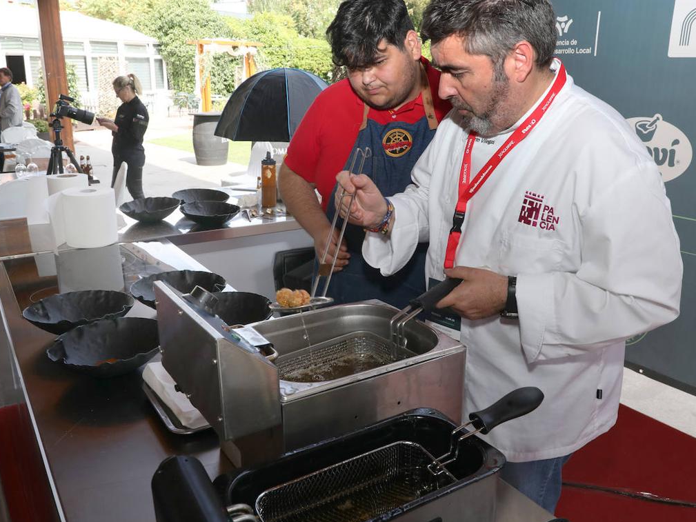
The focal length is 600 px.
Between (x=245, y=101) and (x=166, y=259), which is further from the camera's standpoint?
(x=245, y=101)

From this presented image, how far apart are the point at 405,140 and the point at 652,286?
1056mm

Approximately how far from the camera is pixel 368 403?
3.29 feet

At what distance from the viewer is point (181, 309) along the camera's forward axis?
102 centimetres

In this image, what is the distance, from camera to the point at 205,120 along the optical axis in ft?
40.1

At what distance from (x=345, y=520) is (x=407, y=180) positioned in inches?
53.7

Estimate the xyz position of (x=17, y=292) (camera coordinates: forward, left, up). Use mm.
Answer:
(1963, 1056, -99)

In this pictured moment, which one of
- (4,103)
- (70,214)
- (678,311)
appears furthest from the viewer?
(4,103)

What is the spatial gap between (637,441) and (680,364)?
42 cm

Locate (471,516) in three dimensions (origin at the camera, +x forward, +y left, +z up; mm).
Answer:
(784, -162, -335)

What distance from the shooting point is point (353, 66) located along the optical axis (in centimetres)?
175

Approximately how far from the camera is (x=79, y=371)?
1.33m

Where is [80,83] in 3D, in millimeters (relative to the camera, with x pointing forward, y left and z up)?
(18609, 8158, 5436)

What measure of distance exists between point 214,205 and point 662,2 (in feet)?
7.49

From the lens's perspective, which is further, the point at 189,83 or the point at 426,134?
the point at 189,83

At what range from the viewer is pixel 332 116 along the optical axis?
2084 millimetres

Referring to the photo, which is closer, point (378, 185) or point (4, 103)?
point (378, 185)

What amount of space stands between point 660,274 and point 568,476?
5.22 feet

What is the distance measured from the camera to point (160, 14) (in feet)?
61.7

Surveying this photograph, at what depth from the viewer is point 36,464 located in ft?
5.27

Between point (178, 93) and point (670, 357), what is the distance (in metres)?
18.1

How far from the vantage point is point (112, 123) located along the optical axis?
6.32 meters

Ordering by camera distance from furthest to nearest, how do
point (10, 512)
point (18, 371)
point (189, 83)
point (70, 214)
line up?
1. point (189, 83)
2. point (70, 214)
3. point (10, 512)
4. point (18, 371)
